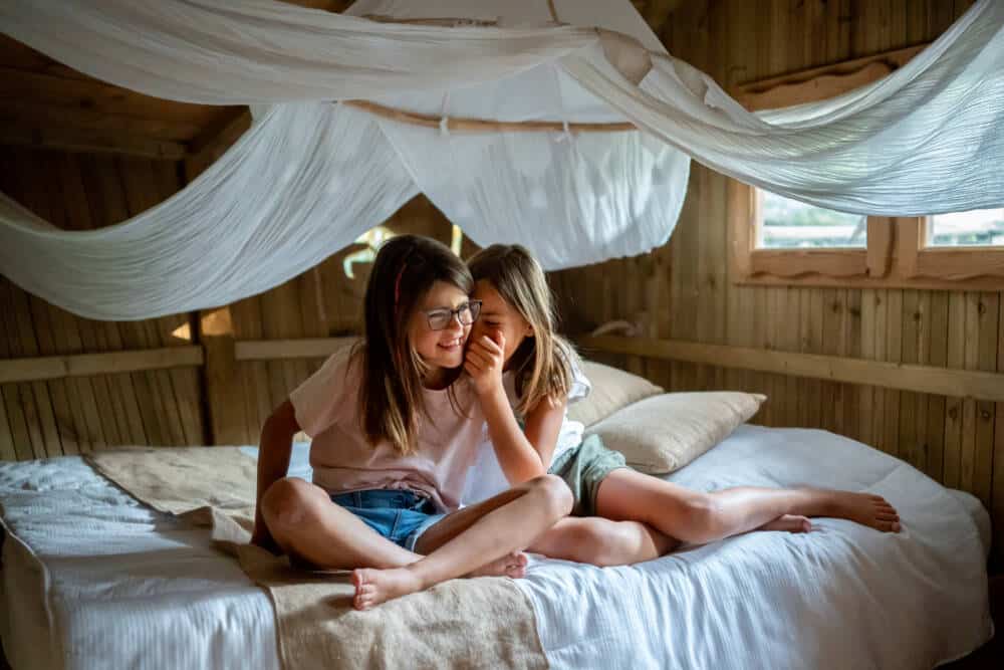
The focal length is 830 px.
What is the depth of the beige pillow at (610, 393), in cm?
285.0
